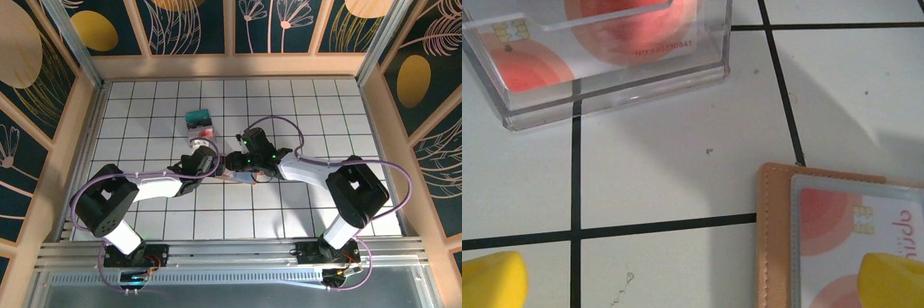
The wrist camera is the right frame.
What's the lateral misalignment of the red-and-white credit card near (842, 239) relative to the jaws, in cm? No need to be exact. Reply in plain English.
Lining my fingers up with the red-and-white credit card near (842, 239) takes a sideways move of 6 cm to the right.

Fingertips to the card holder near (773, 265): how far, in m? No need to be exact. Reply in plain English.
The Euclidean distance from the gripper fingertips to the card holder near (773, 265) is 0.05 m.

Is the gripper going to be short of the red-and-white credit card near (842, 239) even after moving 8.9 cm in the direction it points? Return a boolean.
False

